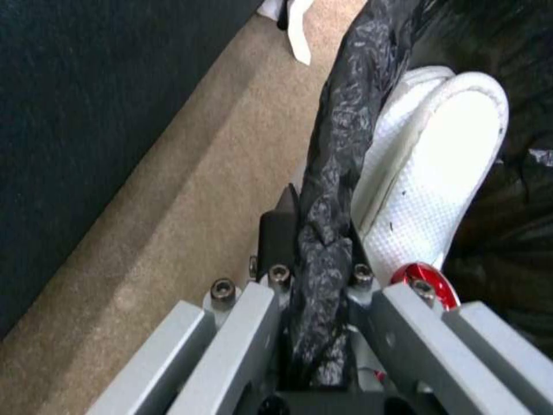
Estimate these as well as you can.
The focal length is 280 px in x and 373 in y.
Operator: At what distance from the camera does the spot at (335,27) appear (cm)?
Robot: Somewhere near 70.8 centimetres.
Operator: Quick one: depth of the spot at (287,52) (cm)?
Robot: Around 62.0 centimetres.
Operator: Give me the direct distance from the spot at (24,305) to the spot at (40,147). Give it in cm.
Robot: About 8.9 centimetres, straight-line.
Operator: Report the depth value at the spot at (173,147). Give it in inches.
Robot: Around 18.0 inches.
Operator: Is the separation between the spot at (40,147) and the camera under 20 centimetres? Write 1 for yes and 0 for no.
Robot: 1
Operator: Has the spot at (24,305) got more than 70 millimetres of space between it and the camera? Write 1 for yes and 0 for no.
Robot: 1
